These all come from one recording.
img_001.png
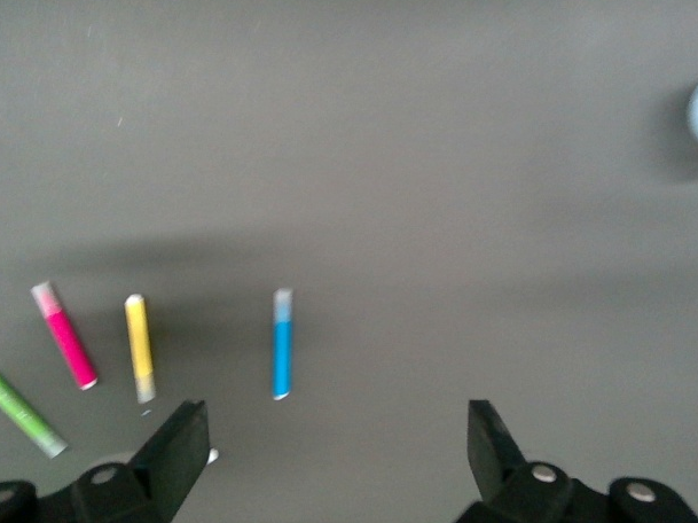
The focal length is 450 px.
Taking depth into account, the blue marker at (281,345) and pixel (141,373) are 16.8 centimetres apart.
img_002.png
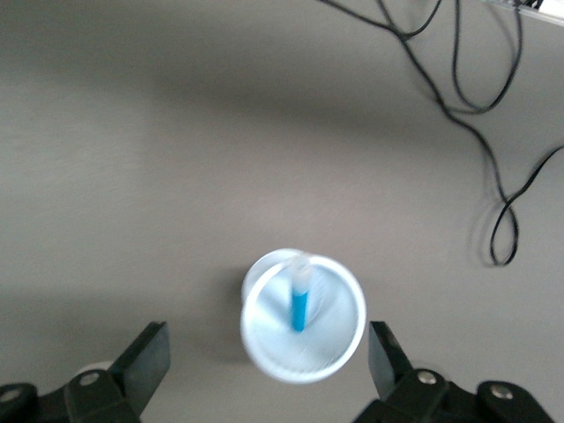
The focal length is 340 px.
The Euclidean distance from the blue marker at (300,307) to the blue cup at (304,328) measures 6.3 centimetres.
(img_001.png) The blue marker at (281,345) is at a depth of 49.5 centimetres.
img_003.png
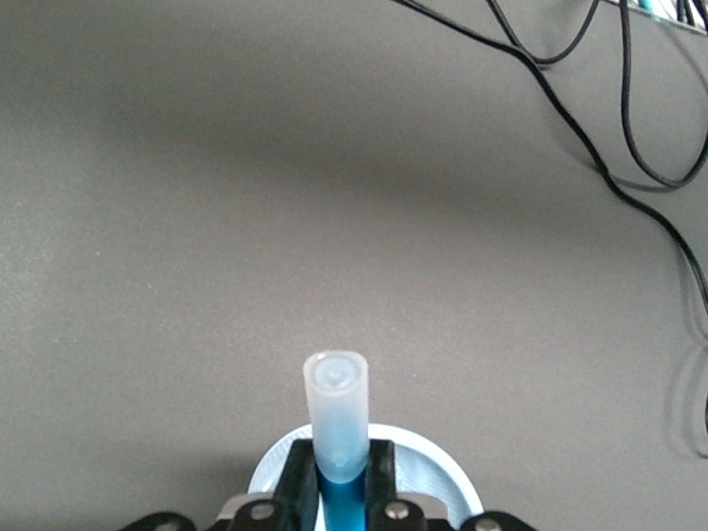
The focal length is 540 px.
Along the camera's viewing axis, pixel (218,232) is 29.4 centimetres out.
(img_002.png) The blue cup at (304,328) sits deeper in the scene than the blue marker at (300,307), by 5.3 centimetres.
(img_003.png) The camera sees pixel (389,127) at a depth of 33.6 centimetres.
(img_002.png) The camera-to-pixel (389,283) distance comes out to 36.3 centimetres.
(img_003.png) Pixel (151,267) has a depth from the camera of 28.1 centimetres.
